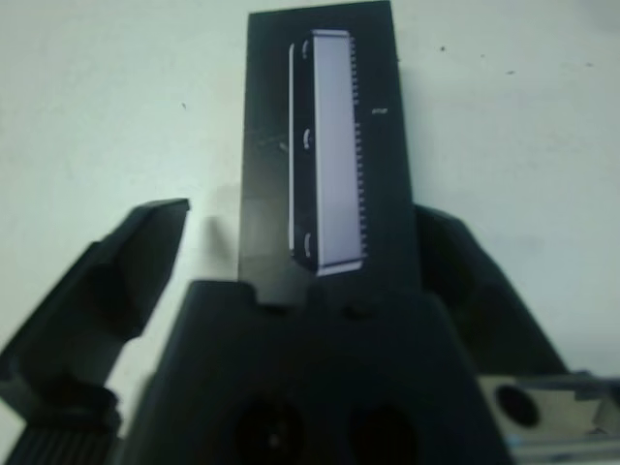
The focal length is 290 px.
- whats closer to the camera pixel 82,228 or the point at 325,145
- the point at 325,145
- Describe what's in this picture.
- A blurry close-up of a black gripper over a pale surface, with a black rectangular item that has a long white and black graphic on it.
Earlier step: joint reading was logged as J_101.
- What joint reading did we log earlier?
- J_101
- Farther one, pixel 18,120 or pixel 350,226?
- pixel 18,120
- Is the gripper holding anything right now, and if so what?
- nothing clearly gripped, jaws look open
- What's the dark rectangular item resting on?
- a white, speckled surface
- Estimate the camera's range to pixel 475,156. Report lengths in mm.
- 114mm
